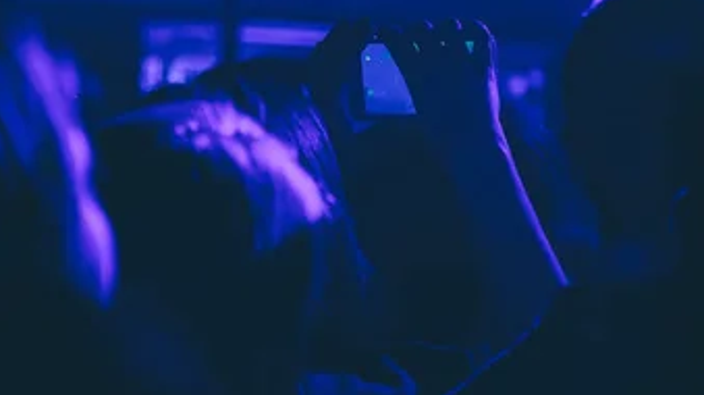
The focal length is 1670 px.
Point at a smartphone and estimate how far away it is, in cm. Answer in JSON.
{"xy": [387, 84], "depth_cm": 132.1}
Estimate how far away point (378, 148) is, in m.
1.476
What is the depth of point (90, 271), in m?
0.944
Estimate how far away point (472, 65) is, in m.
1.249
